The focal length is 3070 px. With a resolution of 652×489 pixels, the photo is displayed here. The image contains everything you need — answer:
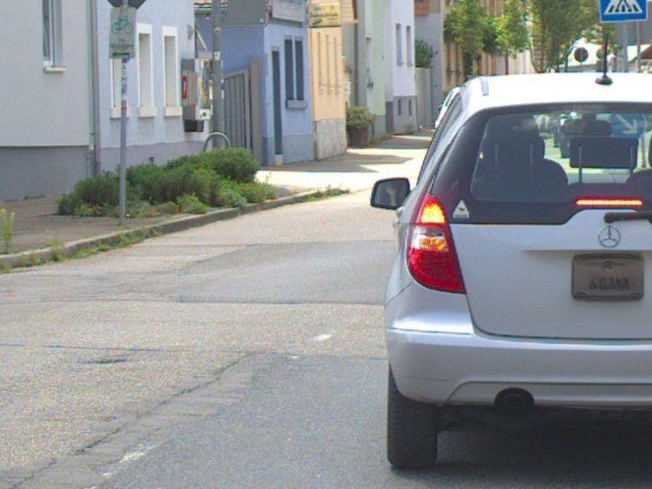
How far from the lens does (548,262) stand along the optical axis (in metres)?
11.8

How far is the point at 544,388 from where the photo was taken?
1179cm

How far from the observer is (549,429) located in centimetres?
1208

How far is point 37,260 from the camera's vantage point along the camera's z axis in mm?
27666

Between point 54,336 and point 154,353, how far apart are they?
155 centimetres

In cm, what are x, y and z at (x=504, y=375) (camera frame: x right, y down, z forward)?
(68, 50, 1180)

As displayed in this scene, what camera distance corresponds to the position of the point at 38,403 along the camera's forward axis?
15094mm

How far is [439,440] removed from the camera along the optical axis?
12097 mm

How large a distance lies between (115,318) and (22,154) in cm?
1934

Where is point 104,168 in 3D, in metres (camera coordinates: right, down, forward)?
(-3.13, -1.07, 43.47)

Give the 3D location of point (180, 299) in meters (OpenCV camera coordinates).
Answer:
(-1.07, 0.40, 22.57)

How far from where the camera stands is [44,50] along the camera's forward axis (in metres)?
40.5

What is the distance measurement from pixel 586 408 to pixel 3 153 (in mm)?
27748

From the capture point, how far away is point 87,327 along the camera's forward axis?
1994 centimetres

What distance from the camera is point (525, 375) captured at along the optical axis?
11.8 m
